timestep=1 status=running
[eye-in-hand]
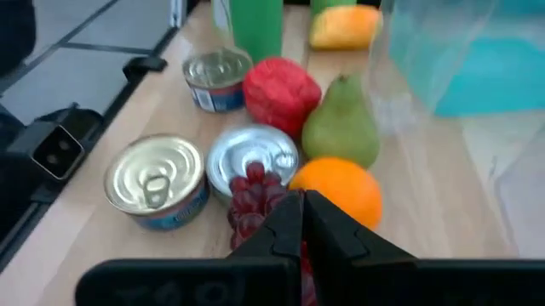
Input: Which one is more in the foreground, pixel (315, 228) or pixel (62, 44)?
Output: Pretty sure it's pixel (315, 228).
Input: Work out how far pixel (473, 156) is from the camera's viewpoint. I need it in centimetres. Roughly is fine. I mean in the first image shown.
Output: It's roughly 30 cm from the lens.
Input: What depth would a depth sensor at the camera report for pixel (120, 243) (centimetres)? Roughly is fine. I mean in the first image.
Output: Roughly 24 cm.
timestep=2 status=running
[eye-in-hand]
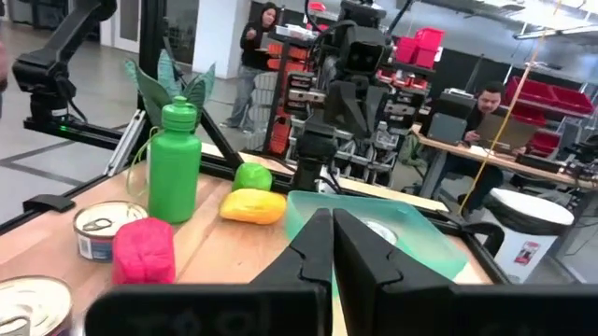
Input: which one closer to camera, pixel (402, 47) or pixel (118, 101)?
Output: Pixel (402, 47).
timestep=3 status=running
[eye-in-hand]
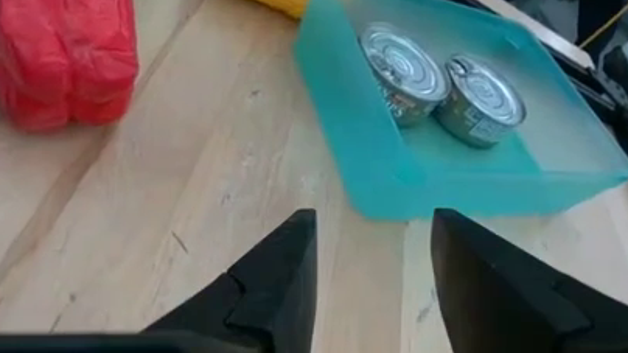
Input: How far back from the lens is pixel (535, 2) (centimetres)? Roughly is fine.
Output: Looks like 231 cm.
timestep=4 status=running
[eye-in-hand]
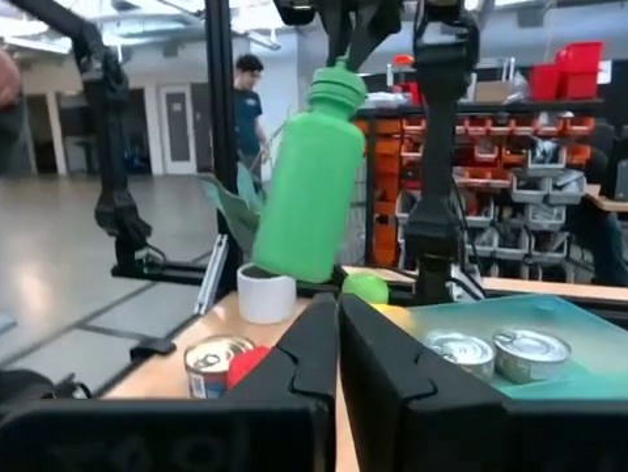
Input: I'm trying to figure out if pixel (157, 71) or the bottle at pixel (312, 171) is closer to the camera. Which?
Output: The bottle at pixel (312, 171) is nearer the lens.
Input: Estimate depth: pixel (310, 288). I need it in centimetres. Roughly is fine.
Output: About 76 cm.
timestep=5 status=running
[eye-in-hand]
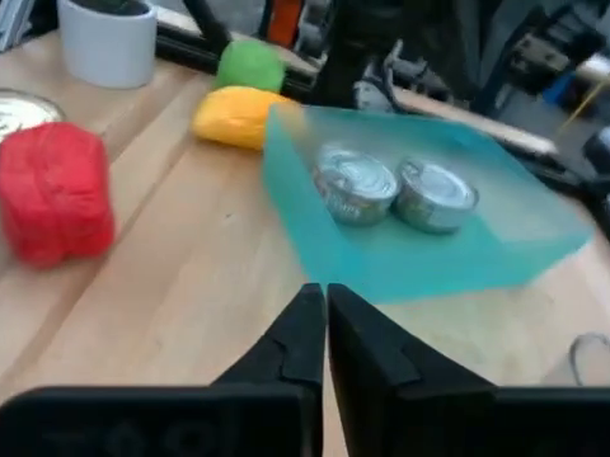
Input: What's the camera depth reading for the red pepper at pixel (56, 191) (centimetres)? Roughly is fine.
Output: 23 cm from the camera.
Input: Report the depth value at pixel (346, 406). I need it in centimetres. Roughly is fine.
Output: Somewhere near 8 cm.
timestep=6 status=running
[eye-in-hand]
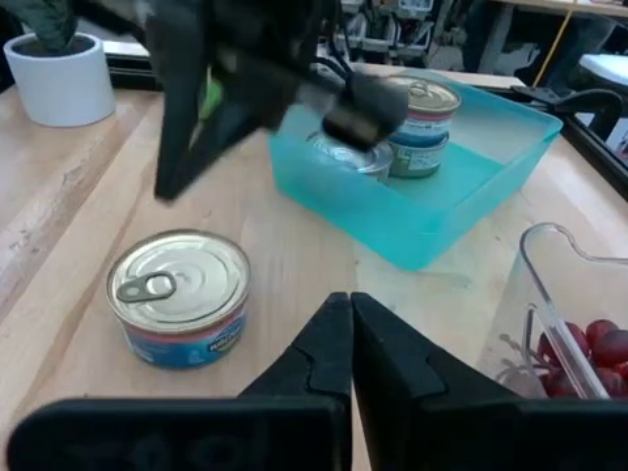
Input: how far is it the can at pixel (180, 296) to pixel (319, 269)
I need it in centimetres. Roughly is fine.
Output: About 13 cm, straight-line.
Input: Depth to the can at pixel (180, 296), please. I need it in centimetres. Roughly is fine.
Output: Looks like 23 cm.
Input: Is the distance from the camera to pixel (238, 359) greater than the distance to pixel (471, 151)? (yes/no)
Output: No
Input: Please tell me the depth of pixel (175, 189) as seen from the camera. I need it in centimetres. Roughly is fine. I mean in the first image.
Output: 23 cm or so.
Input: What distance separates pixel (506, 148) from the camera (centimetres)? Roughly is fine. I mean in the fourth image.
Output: Around 214 cm.
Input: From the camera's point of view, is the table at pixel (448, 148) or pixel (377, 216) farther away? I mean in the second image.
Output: The table at pixel (448, 148) is the more distant one.
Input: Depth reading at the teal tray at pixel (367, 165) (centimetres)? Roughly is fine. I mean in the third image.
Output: About 31 cm.
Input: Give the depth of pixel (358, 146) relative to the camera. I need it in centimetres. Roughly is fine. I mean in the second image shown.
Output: That's 227 cm.
